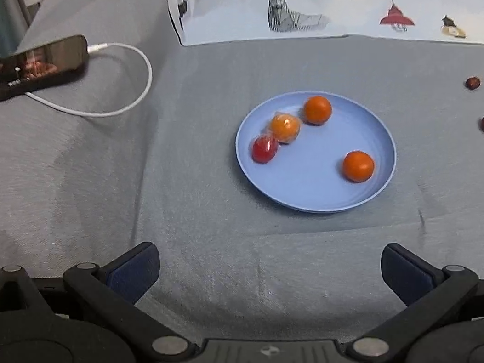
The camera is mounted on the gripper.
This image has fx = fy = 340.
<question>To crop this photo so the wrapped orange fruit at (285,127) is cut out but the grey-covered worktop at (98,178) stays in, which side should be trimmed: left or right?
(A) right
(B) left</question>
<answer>A</answer>
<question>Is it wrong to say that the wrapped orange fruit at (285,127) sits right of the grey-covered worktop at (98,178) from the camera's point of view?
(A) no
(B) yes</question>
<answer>A</answer>
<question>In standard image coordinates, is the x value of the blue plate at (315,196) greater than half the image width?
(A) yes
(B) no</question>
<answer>A</answer>
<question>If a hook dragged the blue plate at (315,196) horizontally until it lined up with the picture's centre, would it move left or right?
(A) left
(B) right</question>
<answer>A</answer>
